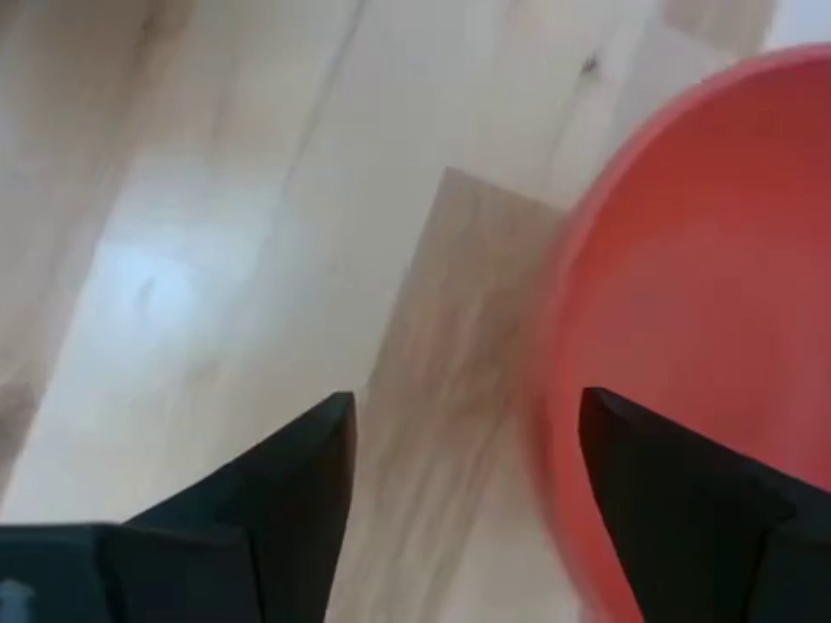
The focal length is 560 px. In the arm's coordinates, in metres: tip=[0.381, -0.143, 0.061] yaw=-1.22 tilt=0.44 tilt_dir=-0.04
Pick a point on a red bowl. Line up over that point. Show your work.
Red bowl: at (752, 305)
Going straight down, the gripper lands at: (410, 391)
Offset right in the picture ≈ 0.104 m
Offset up in the picture ≈ 0.026 m
Picture right, in the arm's axes = (cos(yaw), sin(yaw)) = (cos(-1.22), sin(-1.22)) = (0.344, -0.939)
Picture up, in the arm's axes = (-sin(yaw), cos(yaw)) = (0.939, 0.344)
Move = offset right × picture right + offset up × picture up = 0.104 × (0.344, -0.939) + 0.026 × (0.939, 0.344) = (0.060, -0.089) m
Goal = tip + move = (0.381, -0.143) + (0.060, -0.089) = (0.441, -0.232) m
Distance to move = √(0.060² + (-0.089)²) = 0.107 m
Lined up before moving (within 0.02 m)? 0.107 ≥ 0.02, so no
